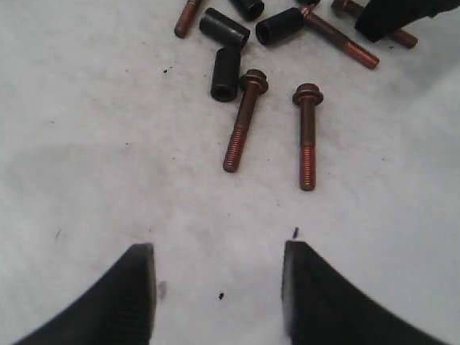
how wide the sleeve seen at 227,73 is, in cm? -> 1.7 cm
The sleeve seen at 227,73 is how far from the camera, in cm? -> 25.5 cm
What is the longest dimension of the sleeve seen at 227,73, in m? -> 0.039 m
